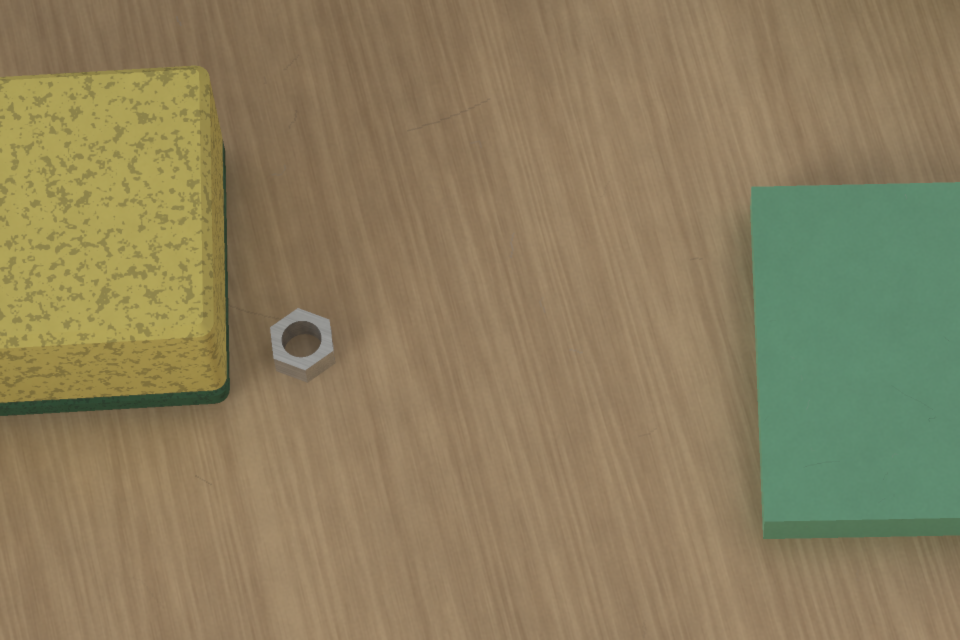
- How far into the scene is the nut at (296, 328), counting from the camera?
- 32.1 inches
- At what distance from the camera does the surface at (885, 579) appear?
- 31.1 inches
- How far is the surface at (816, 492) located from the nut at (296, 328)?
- 4.6 inches
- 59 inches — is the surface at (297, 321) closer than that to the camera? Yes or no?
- yes
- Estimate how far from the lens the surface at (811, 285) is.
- 31.8 inches
